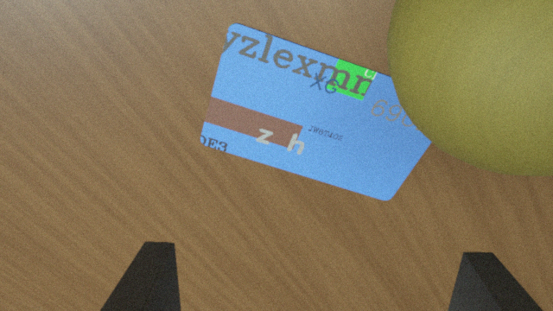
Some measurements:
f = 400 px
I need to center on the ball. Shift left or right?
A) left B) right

B) right

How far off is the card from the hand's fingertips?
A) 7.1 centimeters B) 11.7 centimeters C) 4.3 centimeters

A) 7.1 centimeters

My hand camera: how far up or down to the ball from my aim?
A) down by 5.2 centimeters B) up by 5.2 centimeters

B) up by 5.2 centimeters

